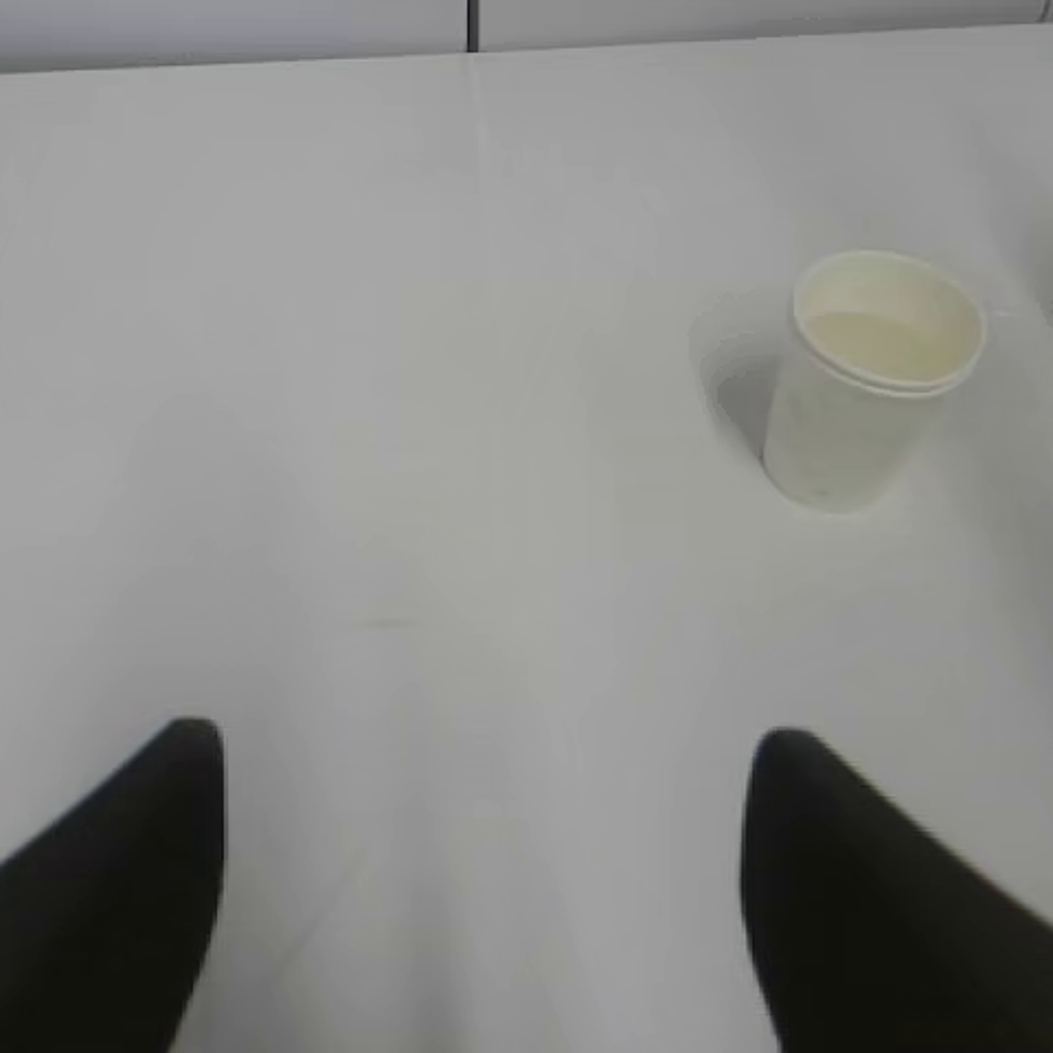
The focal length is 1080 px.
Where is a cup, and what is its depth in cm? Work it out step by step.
Location: (891, 330)
Edges: (849, 510), (902, 255)
Span in pixels = sqrt((902 - 849)^2 + (510 - 255)^2) = 260 px
True span ≈ 10.3 cm
Depth = focal length * true span / span in pixels = 1080 * 10.3 / 260 = 42.8 cm
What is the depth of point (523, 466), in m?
0.458
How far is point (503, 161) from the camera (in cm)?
61.1
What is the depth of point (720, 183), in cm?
60.0
